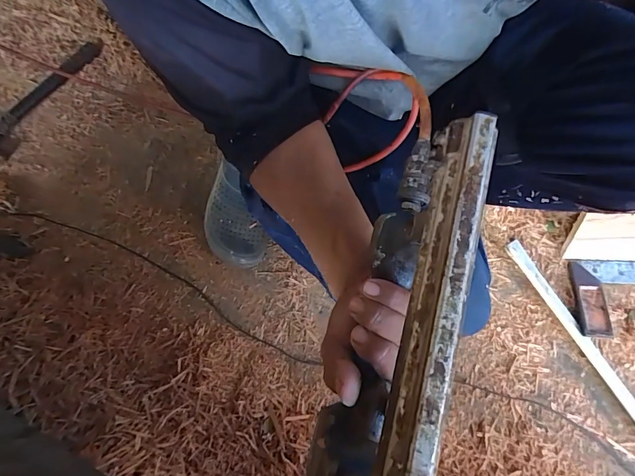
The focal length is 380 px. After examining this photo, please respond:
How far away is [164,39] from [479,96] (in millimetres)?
289

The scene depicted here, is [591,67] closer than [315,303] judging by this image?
Yes

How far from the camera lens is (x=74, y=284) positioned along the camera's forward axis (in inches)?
24.93

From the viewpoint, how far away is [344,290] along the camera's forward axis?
0.32 m

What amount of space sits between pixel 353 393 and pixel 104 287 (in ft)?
1.79

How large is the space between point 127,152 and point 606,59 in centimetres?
70.2

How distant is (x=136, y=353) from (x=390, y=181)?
1.535 ft

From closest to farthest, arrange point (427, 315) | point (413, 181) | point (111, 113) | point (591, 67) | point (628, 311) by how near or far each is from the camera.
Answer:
point (427, 315), point (413, 181), point (591, 67), point (628, 311), point (111, 113)

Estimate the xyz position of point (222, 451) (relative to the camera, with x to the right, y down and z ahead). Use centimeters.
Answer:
(-12.8, 28.9, 51.1)

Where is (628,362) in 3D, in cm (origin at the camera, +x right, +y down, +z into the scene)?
(48.2, 19.3, 58.9)

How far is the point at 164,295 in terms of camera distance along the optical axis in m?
0.62

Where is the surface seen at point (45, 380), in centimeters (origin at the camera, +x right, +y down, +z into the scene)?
(-37.0, 19.3, 51.3)

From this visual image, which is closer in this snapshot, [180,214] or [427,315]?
[427,315]

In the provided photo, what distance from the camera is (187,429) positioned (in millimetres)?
518

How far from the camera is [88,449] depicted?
0.43 metres

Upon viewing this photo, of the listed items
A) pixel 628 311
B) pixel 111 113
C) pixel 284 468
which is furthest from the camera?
pixel 111 113

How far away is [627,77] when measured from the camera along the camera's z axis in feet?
1.00

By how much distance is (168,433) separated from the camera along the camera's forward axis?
1.627ft

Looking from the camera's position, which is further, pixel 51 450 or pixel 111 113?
pixel 111 113

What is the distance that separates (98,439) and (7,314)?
242mm

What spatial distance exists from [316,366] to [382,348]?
1.249 ft

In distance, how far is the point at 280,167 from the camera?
1.142 feet

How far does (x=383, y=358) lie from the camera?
0.23 metres
